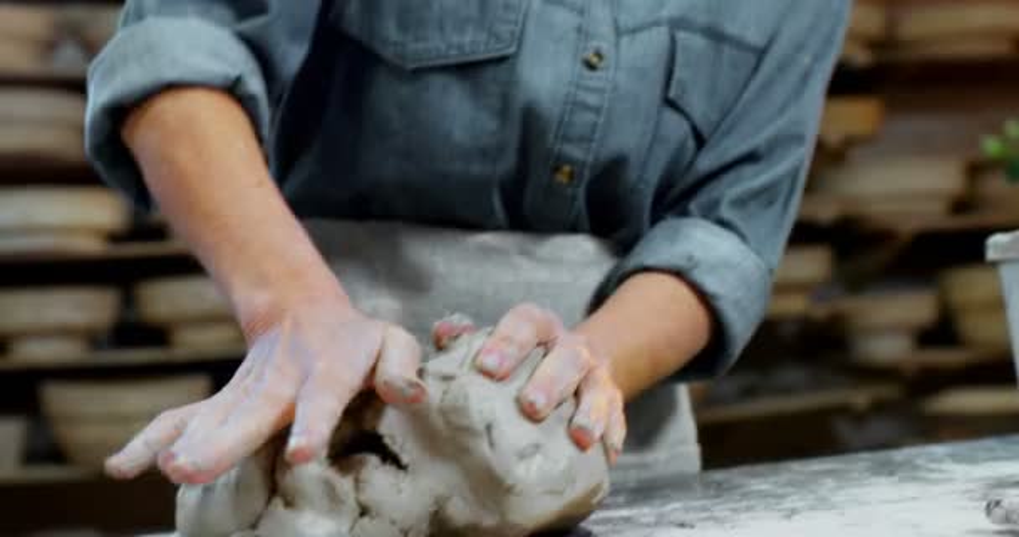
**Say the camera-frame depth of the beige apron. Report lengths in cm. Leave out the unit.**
165

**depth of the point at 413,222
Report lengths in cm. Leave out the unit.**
166

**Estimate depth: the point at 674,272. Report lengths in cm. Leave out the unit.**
161

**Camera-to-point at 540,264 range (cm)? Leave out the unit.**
167

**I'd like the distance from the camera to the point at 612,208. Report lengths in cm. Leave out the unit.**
171

